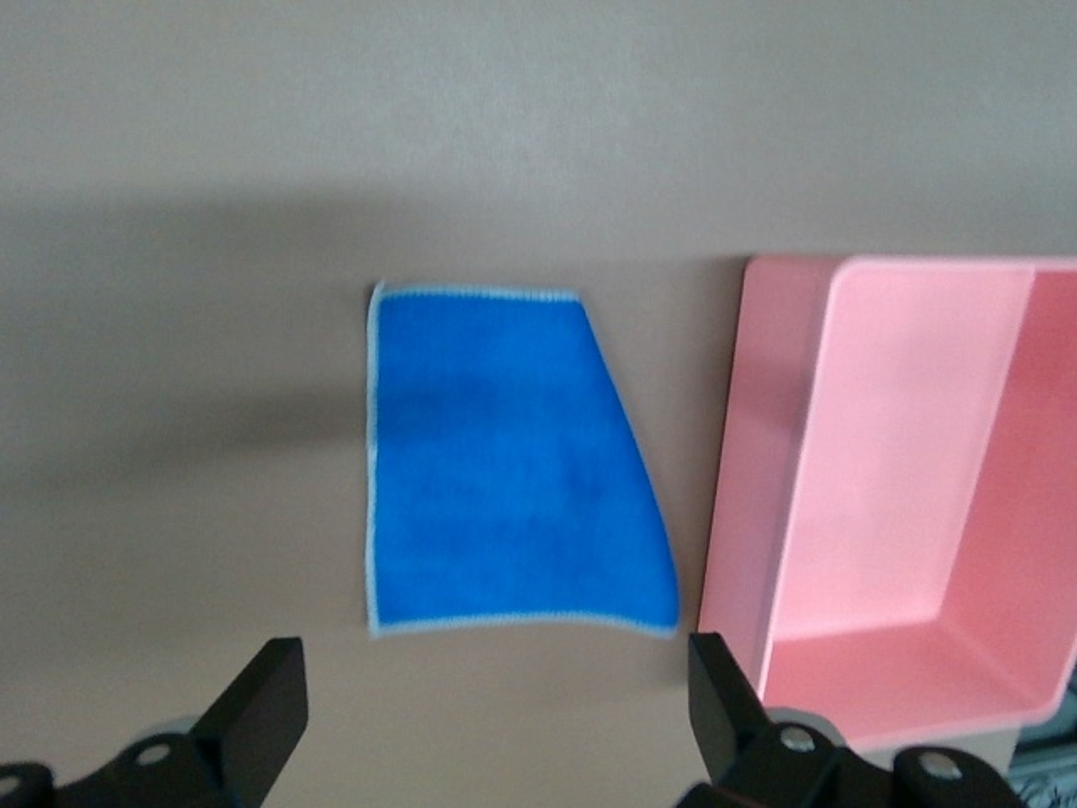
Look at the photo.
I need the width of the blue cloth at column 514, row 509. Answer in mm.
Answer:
I'd estimate 176 millimeters.
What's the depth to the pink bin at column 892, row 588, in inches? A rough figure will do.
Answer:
I'd say 21 inches.
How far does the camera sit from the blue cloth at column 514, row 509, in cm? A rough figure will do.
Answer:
Looks like 43 centimeters.
